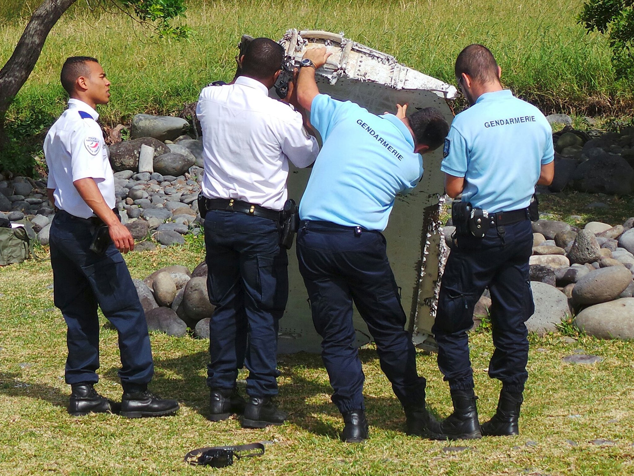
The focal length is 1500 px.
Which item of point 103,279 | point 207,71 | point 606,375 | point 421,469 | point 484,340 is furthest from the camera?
point 207,71

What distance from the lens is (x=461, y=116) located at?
276 inches

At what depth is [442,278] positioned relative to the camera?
7379 millimetres

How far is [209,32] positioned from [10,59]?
1233cm

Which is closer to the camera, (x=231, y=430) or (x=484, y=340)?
(x=231, y=430)

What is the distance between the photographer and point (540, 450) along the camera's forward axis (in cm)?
684

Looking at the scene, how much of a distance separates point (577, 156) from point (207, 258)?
14.6 meters

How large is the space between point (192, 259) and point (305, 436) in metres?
8.48

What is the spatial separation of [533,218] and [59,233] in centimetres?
239

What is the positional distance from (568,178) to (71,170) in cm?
1363

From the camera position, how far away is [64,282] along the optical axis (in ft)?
26.2

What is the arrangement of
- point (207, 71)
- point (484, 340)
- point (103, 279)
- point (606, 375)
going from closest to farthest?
point (103, 279), point (606, 375), point (484, 340), point (207, 71)

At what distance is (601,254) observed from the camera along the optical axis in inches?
519

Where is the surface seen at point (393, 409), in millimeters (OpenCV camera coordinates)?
(441, 980, 8617)

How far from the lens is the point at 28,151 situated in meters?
23.5

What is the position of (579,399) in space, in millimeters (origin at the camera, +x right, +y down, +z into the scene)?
(1476, 909, 8453)

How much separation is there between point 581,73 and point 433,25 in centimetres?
687

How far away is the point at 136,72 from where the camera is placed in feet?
94.9

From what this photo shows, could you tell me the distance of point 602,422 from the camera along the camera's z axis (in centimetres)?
753

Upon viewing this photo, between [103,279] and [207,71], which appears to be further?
[207,71]

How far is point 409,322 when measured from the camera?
33.1 ft

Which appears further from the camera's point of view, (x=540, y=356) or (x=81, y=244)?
(x=540, y=356)

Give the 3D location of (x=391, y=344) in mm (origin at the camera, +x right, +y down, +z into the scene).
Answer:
(373, 532, 7508)
